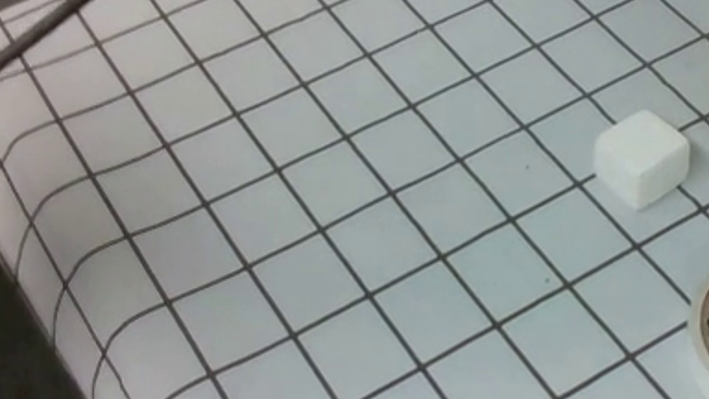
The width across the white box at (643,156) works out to 41 mm.
